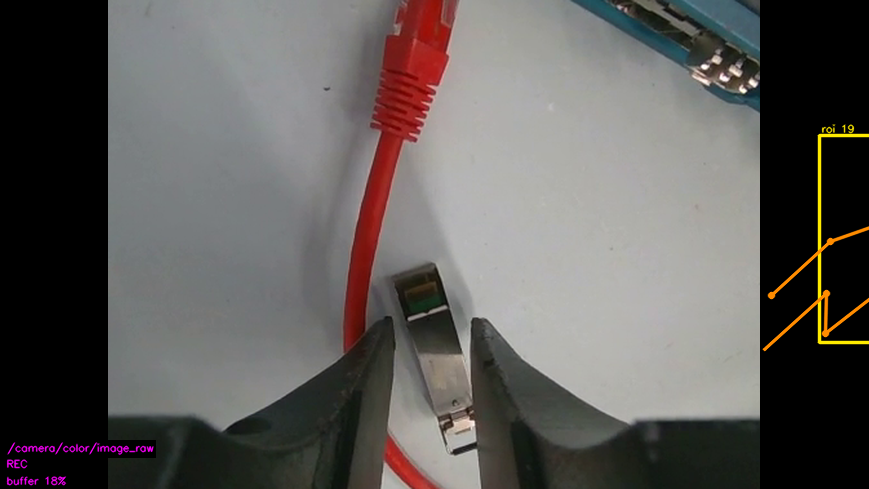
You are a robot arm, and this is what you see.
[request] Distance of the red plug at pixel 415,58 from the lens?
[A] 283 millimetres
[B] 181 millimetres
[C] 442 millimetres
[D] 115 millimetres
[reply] [D] 115 millimetres
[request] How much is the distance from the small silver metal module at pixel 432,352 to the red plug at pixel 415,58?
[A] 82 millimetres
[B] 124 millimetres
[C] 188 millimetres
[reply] [A] 82 millimetres
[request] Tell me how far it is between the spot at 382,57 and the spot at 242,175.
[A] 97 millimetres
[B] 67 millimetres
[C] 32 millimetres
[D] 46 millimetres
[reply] [D] 46 millimetres
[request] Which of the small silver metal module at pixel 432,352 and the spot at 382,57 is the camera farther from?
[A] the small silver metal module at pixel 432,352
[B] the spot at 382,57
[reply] [A] the small silver metal module at pixel 432,352
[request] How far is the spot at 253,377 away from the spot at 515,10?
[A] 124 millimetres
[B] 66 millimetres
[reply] [A] 124 millimetres
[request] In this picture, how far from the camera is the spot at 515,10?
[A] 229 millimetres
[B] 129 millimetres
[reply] [B] 129 millimetres
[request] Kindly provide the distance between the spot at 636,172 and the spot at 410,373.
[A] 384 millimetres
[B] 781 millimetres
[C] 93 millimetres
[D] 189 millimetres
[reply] [C] 93 millimetres
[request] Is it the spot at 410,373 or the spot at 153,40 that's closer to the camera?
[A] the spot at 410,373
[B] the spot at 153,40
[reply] [B] the spot at 153,40
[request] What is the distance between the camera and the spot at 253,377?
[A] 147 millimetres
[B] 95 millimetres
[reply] [A] 147 millimetres
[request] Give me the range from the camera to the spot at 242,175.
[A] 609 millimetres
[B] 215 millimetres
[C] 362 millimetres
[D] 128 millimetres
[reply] [D] 128 millimetres
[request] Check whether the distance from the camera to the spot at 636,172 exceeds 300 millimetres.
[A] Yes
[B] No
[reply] [B] No
